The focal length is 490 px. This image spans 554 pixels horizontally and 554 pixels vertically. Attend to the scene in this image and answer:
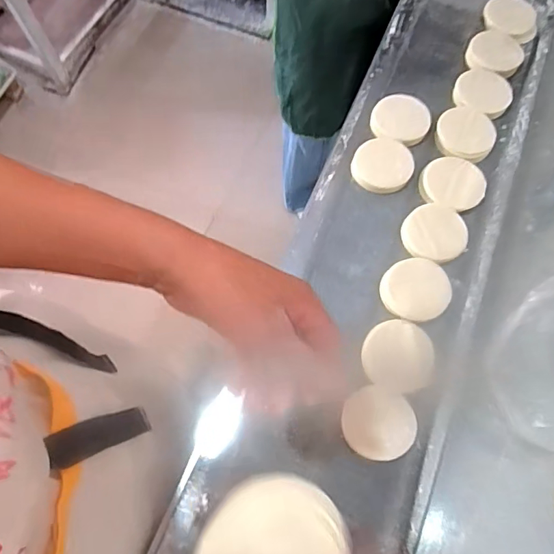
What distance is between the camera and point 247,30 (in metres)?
2.064

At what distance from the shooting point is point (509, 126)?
775mm

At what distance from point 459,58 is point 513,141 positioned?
178 millimetres

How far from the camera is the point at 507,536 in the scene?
1.925 ft

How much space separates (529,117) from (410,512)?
2.081ft

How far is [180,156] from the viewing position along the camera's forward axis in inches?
81.13

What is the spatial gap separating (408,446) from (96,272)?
1.356 feet

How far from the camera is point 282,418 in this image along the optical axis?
2.014 feet

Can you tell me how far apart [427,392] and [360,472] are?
128 millimetres

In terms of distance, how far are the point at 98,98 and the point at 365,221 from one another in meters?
1.714

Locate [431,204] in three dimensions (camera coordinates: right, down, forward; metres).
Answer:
(0.220, -0.104, 0.691)

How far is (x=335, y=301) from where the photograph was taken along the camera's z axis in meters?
0.646

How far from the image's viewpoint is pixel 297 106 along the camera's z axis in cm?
122.8

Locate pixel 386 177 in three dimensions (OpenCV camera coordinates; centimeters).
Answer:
(16.0, -14.6, 71.4)

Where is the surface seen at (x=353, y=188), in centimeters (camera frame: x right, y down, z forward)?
(11.6, -13.4, 73.5)

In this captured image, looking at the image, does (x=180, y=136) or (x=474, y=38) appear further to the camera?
(x=180, y=136)

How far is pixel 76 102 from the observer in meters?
2.008

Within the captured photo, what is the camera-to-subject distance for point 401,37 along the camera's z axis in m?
0.848

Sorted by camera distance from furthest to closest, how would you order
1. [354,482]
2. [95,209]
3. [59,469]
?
[354,482]
[59,469]
[95,209]

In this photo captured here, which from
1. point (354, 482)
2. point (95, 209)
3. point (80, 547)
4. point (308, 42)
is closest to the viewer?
point (95, 209)

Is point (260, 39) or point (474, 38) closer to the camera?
point (474, 38)

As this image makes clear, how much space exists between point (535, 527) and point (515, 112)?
0.606m

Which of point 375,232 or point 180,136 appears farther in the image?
point 180,136
